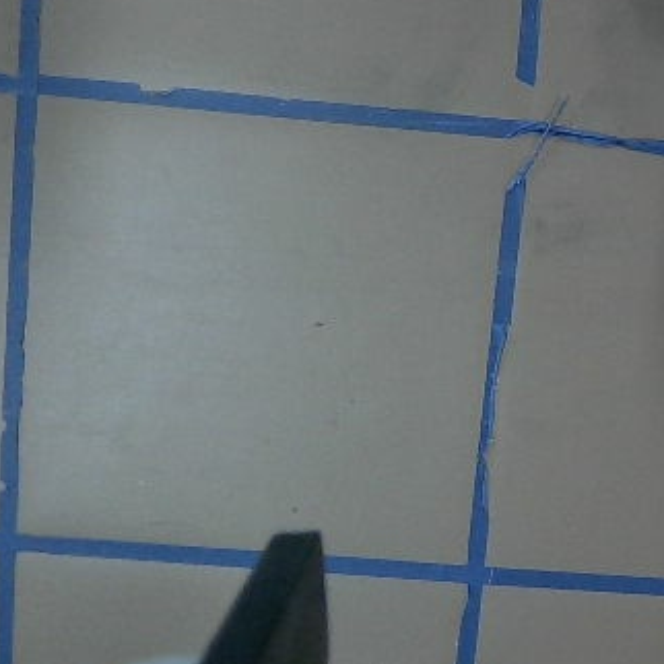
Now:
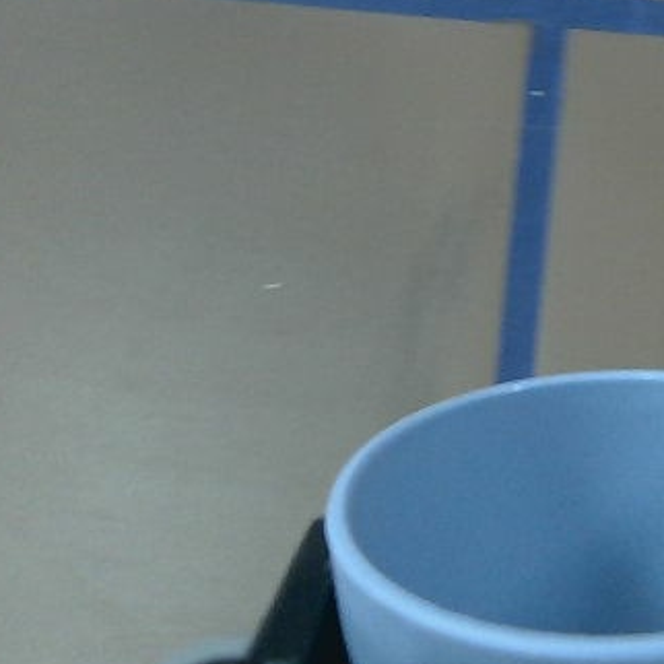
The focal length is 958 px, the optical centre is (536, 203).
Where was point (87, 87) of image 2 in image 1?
out of view
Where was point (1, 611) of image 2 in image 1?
out of view
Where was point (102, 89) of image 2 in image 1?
out of view
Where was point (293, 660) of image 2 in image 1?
on the gripper
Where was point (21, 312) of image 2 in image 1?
out of view
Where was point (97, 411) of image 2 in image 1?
out of view
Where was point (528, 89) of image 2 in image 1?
out of view
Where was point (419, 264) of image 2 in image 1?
out of view
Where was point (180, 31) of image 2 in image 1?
out of view
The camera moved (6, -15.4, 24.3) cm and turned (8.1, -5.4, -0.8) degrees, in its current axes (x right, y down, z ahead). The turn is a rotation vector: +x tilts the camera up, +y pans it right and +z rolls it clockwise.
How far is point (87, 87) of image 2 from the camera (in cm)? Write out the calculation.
In image 1: out of view, so can't triangulate
Depth ≈ 25.4 cm
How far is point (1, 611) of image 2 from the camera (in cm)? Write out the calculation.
In image 1: out of view, so can't triangulate
Depth ≈ 25.1 cm
